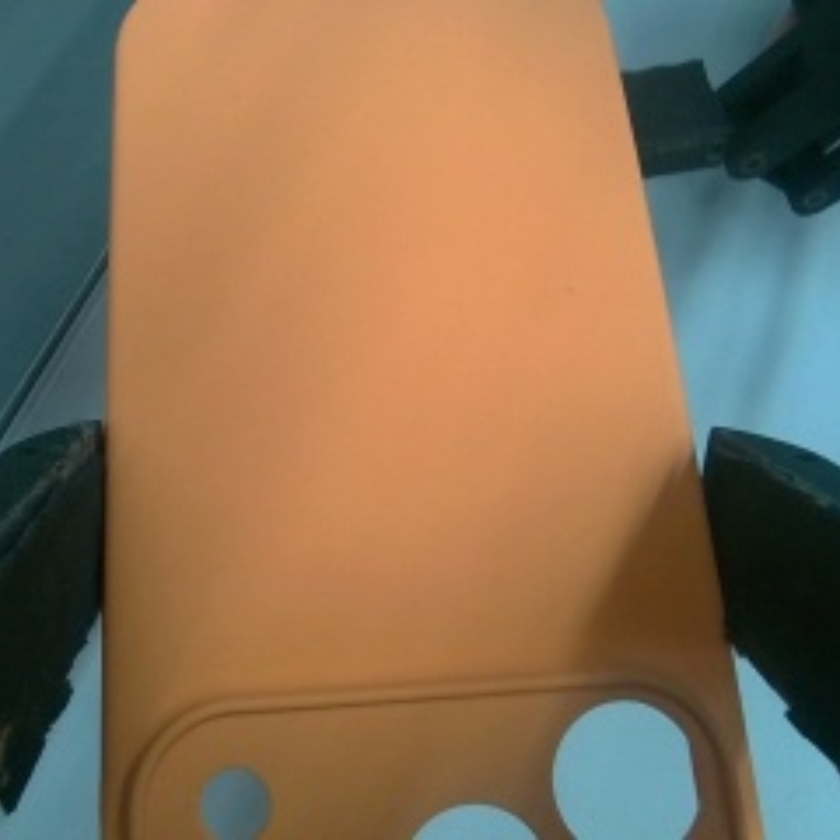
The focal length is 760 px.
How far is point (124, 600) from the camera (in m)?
0.081
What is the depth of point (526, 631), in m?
0.079
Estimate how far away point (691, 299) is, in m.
0.196
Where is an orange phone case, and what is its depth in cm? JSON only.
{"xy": [411, 575], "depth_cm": 8.0}
